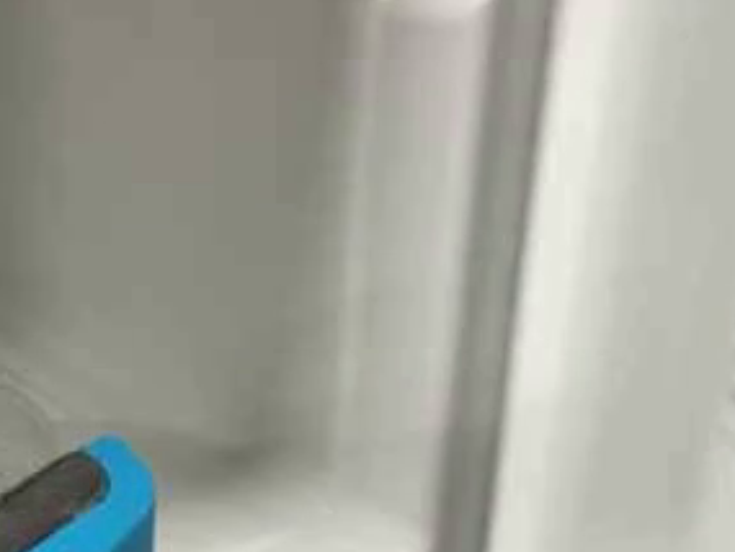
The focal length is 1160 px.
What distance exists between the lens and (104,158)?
339 mm

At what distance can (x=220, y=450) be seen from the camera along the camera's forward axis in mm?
307

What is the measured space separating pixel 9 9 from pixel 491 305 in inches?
8.08

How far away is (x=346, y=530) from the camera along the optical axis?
0.272 meters

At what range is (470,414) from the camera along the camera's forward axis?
0.253 meters

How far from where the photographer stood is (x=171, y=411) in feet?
1.062

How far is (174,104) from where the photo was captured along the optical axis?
1.024 ft

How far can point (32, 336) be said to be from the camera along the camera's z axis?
14.94 inches

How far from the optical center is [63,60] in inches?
13.75

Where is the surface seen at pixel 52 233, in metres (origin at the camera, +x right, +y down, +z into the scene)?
(-0.100, -0.014, 0.365)

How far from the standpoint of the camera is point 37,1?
35.4cm

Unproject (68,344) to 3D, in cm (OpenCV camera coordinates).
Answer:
(-9.5, 2.2, 36.3)

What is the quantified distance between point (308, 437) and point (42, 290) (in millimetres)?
131

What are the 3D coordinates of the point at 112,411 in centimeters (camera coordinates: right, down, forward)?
(-7.7, 4.1, 34.4)
